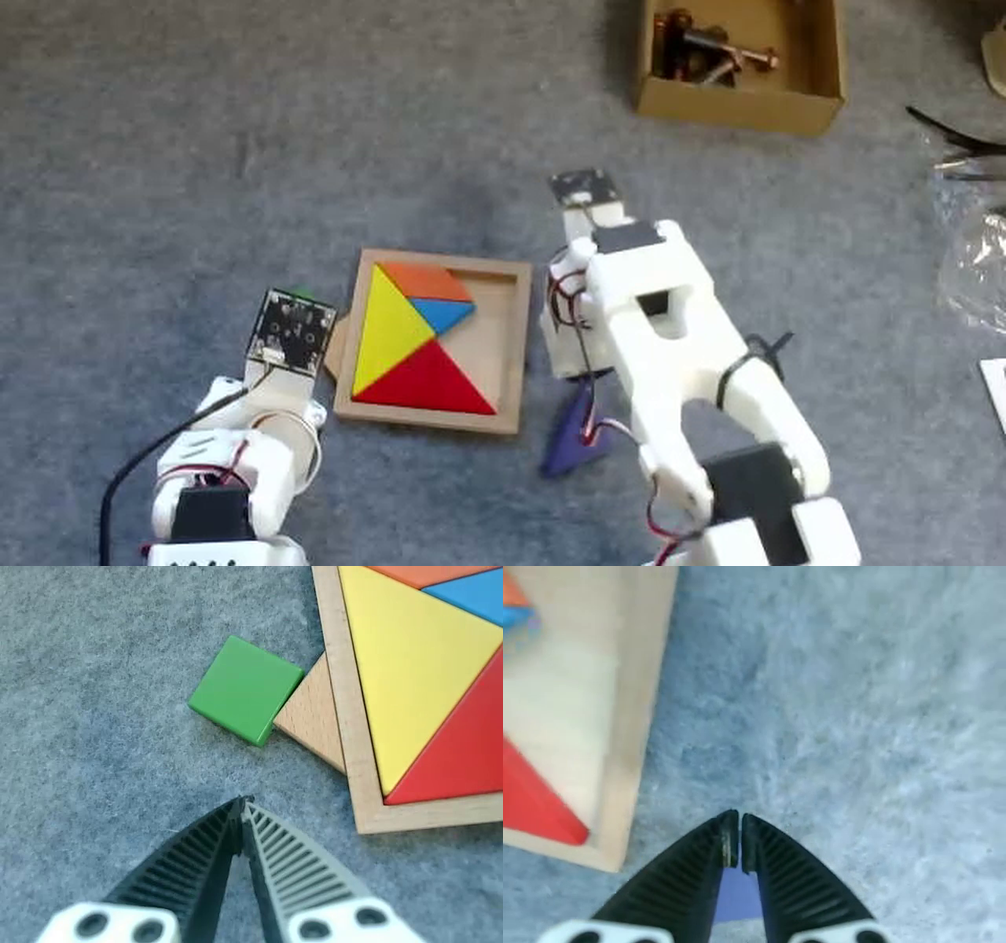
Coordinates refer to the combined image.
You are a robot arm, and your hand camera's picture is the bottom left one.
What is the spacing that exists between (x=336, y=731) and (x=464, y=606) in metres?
0.063

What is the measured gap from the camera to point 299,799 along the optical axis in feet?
0.469

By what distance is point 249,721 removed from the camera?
0.142 metres

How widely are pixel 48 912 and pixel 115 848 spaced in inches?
1.75

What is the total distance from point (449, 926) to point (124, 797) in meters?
0.138

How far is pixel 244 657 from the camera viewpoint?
0.147 metres

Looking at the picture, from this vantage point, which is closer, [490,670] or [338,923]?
[338,923]

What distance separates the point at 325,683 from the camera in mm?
139

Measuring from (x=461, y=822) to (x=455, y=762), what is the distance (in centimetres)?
2.0

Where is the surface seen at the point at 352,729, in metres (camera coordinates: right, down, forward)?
(0.038, -0.009, 0.132)

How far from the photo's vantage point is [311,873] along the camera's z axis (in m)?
0.091

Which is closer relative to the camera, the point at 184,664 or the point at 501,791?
the point at 501,791

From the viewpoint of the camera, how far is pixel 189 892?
8.7cm

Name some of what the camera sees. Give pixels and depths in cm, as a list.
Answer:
- green square (245, 688): 14.5 cm
- wood-coloured triangle (312, 717): 13.8 cm

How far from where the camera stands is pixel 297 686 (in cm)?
14.4

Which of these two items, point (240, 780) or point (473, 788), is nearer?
point (473, 788)

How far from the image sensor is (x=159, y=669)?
17.0 cm

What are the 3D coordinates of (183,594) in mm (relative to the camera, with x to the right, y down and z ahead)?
(-33, -79, 174)
